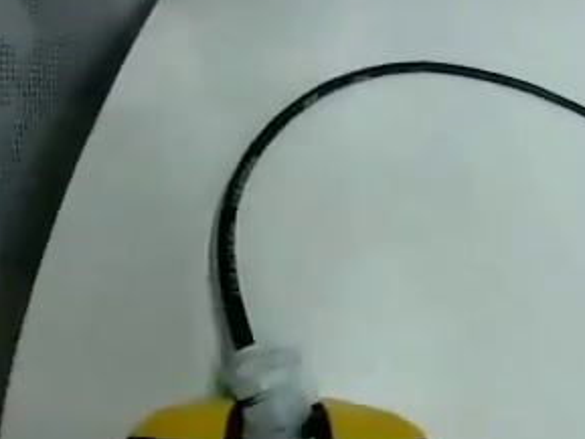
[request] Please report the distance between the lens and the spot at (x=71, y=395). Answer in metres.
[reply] approx. 0.116 metres
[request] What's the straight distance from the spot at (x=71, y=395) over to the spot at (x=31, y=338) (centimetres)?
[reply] approx. 2.6 centimetres
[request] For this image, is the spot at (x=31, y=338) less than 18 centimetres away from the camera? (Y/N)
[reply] Y
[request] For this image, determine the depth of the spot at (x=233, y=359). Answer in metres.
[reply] approx. 0.126 metres
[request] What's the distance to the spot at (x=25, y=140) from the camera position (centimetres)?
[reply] approx. 17.9 centimetres
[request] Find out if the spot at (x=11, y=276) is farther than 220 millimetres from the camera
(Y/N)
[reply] N
